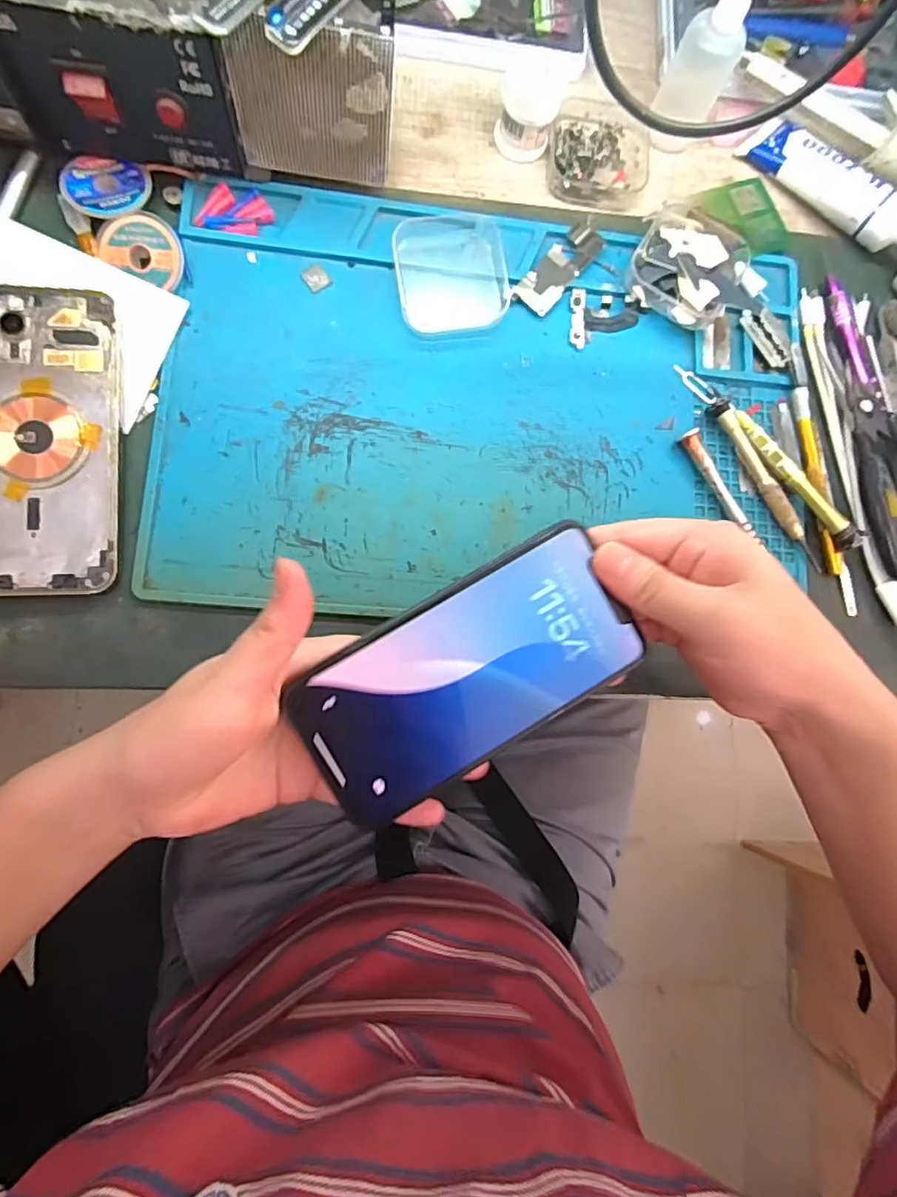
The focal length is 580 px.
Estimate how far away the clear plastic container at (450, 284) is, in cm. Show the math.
Edges: (446, 216), (445, 335)
True span ≈ 7.0 cm
Span in the image = sqrt((446 - 445)^2 + (335 - 216)^2) = 119 px
Depth = focal length * true span / span in the image = 580 * 7.0 / 119 = 34.1 cm
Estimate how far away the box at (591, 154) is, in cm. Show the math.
Edges: (597, 101), (598, 209)
True span ≈ 6.8 cm
Span in the image = sqrt((598 - 597)^2 + (209 - 101)^2) = 108 px
Depth = focal length * true span / span in the image = 580 * 6.8 / 108 = 36.5 cm
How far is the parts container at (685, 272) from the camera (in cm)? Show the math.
Edges: (629, 270), (746, 269)
True span ≈ 7.2 cm
Span in the image = sqrt((746 - 629)^2 + (270 - 269)^2) = 117 px
Depth = focal length * true span / span in the image = 580 * 7.2 / 117 = 35.7 cm
